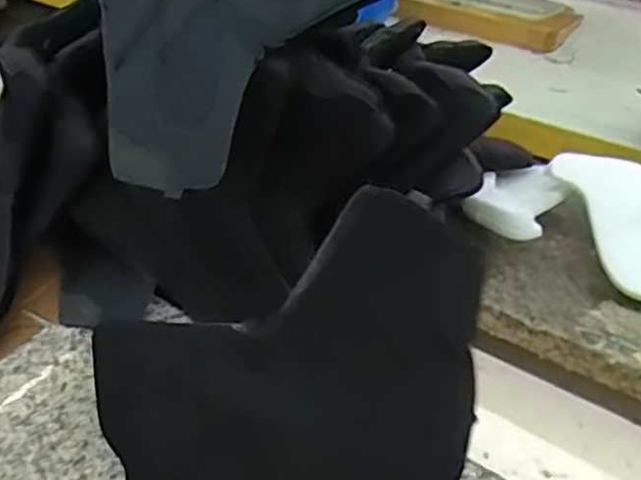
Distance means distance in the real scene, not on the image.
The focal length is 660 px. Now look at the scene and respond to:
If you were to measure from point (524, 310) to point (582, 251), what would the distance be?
4.47 inches

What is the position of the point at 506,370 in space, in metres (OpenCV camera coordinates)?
(0.135, 0.095, 0.490)

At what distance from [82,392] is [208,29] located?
0.817 ft

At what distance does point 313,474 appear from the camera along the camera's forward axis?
1.042ft

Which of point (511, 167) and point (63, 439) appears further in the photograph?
point (511, 167)

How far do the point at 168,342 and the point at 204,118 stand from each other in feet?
0.418

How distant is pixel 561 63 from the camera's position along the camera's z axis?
803 mm

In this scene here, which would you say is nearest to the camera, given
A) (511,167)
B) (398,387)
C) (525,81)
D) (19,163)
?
(398,387)

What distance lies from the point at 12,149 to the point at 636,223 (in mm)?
473

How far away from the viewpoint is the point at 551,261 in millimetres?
540

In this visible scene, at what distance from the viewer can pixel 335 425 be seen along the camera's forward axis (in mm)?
314

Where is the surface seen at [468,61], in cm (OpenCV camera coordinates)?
(13.7, -16.6, 61.0)

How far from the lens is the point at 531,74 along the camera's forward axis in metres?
0.738

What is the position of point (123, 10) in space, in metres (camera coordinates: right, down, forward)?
(-0.126, -0.146, 0.406)

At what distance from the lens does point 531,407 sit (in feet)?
1.552

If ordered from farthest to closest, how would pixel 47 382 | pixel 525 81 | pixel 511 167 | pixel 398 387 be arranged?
1. pixel 525 81
2. pixel 511 167
3. pixel 47 382
4. pixel 398 387

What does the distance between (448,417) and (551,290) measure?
8.85 inches

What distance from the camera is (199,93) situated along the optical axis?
14.75 inches

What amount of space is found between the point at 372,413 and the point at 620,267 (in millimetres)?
263

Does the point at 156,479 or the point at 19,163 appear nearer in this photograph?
the point at 156,479

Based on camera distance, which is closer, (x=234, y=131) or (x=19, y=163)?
(x=234, y=131)

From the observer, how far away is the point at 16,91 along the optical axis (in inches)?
18.27

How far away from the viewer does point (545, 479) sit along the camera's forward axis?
44.1cm
